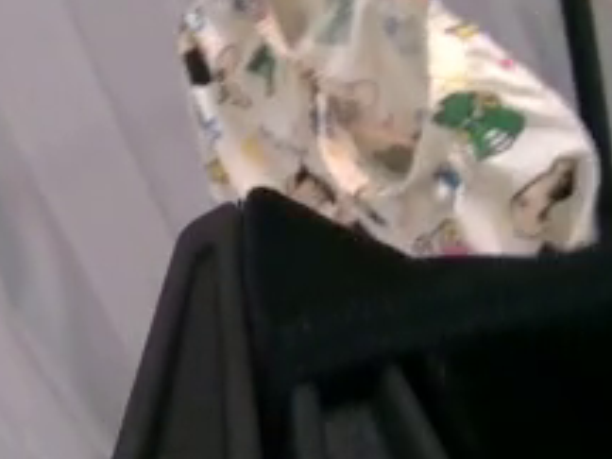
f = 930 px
Q1. What's the distance from my viewpoint to the spot at [542, 140], in m? Format: JSON
A1. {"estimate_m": 0.50}

Q2. Give me the depth of the spot at [72, 284]. In m, please. Format: JSON
A2. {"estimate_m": 1.49}

Q3. Please verify whether the lens is less than 1 m from the spot at [140, 239]. Format: JSON
A3. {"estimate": false}

Q4. distance from the spot at [542, 140] to the spot at [29, 372], in m? Format: JSON
A4. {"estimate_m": 1.20}

